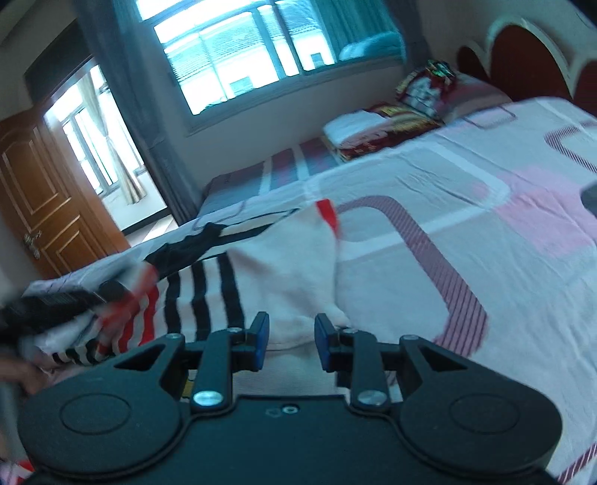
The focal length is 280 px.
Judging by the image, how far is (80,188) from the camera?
74.03 inches

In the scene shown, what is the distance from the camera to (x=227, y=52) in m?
1.536

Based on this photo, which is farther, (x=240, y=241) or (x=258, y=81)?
(x=258, y=81)

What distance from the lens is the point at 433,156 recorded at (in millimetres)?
394

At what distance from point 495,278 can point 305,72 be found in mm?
1932

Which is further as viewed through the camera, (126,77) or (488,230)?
(126,77)

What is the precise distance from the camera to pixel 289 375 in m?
0.205

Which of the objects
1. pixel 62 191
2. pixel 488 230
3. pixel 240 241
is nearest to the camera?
pixel 488 230

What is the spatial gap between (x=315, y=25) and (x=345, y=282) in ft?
6.987

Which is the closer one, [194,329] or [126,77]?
[194,329]

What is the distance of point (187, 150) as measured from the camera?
1.786m

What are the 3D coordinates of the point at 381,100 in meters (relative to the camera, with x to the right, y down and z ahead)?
(0.604, -1.114, 1.694)

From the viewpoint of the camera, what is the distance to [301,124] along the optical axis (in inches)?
70.18

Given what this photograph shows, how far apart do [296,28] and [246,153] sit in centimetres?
103.0

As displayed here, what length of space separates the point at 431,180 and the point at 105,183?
429.5cm

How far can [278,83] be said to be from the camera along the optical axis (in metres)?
1.635

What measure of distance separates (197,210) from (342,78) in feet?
4.567

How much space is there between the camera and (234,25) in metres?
1.420

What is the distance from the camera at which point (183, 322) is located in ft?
0.924

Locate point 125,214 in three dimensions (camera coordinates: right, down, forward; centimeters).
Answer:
(-240.6, -59.8, 334.8)

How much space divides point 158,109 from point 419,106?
66.11 inches

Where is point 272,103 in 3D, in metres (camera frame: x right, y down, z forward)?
(-0.162, -1.048, 1.694)

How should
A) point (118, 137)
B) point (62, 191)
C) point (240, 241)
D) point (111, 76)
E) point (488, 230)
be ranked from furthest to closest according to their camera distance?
1. point (118, 137)
2. point (62, 191)
3. point (111, 76)
4. point (240, 241)
5. point (488, 230)
